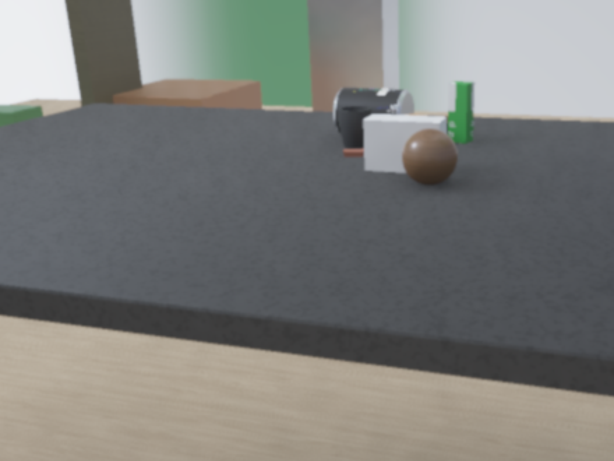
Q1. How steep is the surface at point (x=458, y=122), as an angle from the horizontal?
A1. 90 deg.

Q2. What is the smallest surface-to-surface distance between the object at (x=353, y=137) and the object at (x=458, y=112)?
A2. 11.5 centimetres.

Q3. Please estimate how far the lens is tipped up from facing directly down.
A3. 72 deg.

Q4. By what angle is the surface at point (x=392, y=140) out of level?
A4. 90 deg.

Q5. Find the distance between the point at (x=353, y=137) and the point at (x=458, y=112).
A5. 16.1 centimetres.

